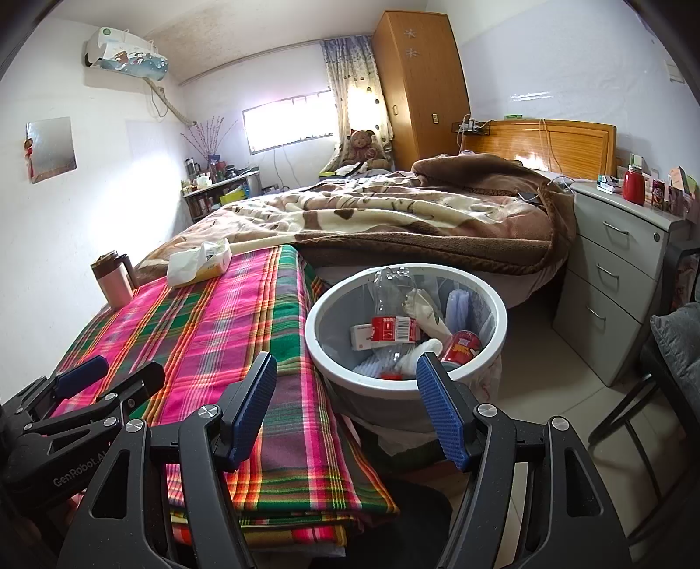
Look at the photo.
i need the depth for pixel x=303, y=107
Roughly 229.7 cm.
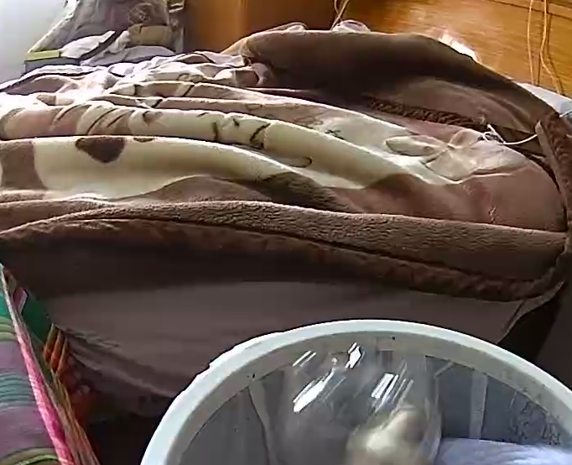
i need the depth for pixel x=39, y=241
Roughly 42.9 cm.
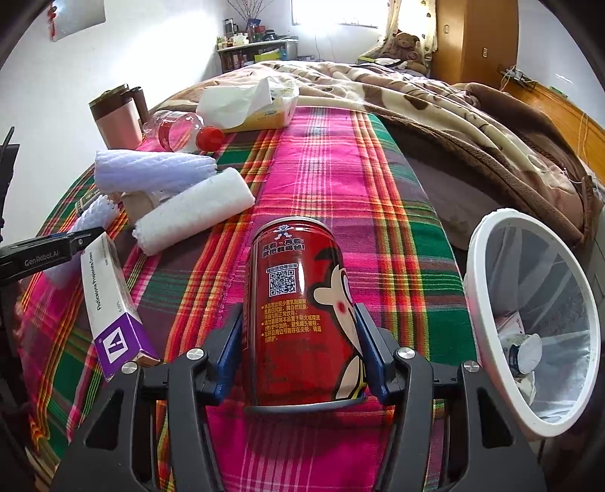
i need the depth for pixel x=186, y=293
Roughly 14.2 cm.
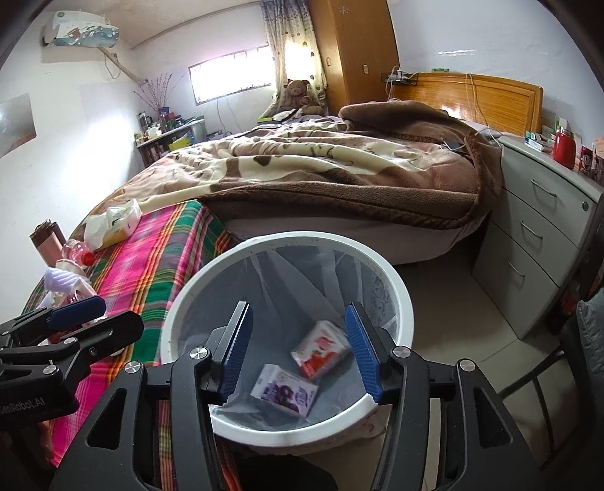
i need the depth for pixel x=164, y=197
Roughly 65.3 cm.
